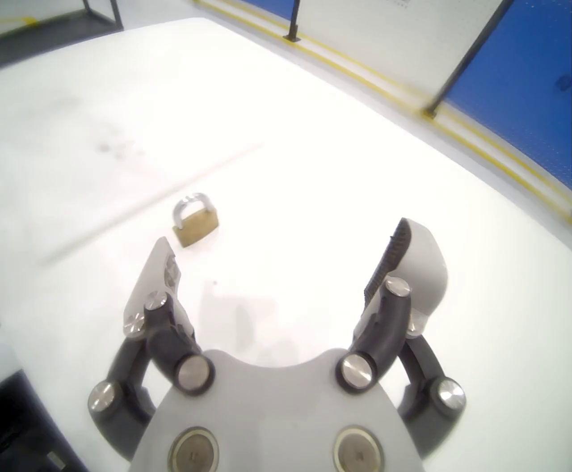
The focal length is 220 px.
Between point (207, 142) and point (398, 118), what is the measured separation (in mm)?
1663

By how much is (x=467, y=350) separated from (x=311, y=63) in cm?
207.4

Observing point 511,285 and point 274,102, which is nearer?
point 511,285

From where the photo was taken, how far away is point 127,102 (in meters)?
0.32

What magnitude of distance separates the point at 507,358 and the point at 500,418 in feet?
0.21

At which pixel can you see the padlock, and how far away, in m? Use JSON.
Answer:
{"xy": [196, 221], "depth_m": 0.211}

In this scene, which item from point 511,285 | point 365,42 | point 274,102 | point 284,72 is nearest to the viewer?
point 511,285

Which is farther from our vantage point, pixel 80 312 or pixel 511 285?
pixel 511 285

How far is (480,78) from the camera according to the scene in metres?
1.34

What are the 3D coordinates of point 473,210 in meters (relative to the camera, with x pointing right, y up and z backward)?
(0.301, 0.023, -0.326)

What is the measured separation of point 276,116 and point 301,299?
29.5 cm

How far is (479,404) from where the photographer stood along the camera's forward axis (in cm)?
19.4

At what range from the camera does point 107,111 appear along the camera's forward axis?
0.30 metres

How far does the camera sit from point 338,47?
1773 millimetres

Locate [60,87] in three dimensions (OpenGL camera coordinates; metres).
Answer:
(-0.367, 0.226, -0.315)

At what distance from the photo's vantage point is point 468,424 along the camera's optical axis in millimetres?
184

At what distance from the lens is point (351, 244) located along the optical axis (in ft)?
0.85

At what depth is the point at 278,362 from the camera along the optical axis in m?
0.19
